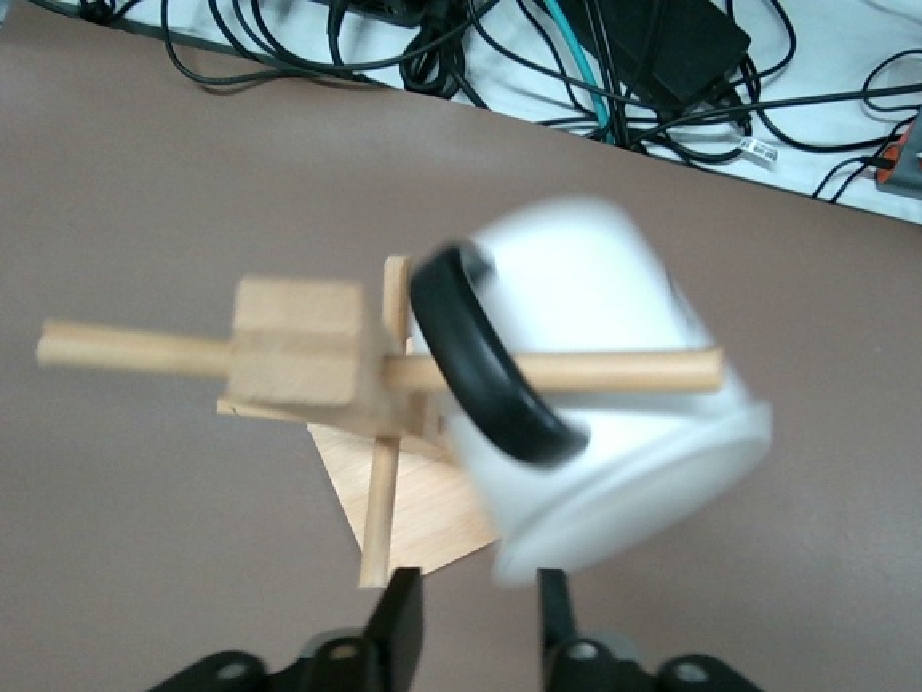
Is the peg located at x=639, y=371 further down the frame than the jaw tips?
no
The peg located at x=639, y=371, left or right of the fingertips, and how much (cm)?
3.7 cm to the right
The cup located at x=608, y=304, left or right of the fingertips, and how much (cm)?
3.4 cm to the right
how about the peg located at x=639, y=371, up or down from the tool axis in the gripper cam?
up
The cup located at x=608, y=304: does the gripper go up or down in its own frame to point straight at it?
up
